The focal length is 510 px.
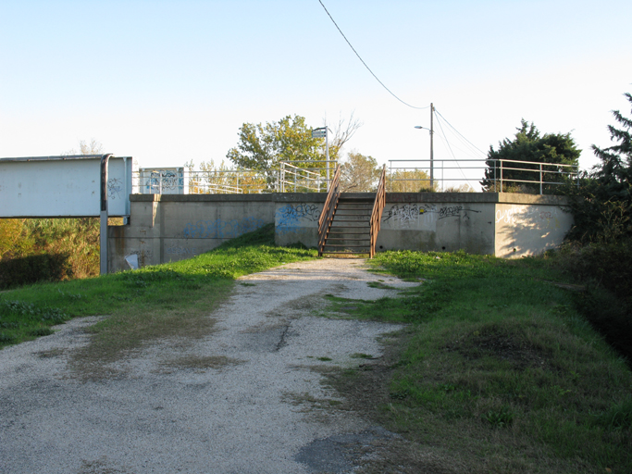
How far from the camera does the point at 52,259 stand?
33.8 metres

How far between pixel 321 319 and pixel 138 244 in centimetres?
1471

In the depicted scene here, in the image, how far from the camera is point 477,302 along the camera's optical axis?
891 cm

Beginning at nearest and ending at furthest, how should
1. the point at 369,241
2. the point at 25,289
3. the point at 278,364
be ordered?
1. the point at 278,364
2. the point at 25,289
3. the point at 369,241

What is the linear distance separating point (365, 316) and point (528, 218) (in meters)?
12.4

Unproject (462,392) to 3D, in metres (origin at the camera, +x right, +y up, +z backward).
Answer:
(1.34, -1.42, -4.67)

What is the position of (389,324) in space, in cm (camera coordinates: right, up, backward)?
(115, -137, -800)

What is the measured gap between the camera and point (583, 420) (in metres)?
4.10

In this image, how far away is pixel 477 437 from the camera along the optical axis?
3846 millimetres

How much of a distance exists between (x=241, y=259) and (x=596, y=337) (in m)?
9.78

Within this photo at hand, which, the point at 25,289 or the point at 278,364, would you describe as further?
the point at 25,289

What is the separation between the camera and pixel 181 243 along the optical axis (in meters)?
20.8

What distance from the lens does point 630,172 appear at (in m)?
19.1

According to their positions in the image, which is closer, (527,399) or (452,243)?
(527,399)

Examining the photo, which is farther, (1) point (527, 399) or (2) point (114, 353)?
(2) point (114, 353)

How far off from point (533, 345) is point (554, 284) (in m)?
7.35

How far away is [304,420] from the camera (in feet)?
14.0

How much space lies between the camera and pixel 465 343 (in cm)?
599

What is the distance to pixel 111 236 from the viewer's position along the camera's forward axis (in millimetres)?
21031

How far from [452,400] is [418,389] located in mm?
408

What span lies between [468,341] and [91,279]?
8.73 m

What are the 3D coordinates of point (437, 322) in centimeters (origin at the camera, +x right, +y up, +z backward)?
(177, -125, -744)

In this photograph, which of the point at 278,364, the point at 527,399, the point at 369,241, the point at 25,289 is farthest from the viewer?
the point at 369,241
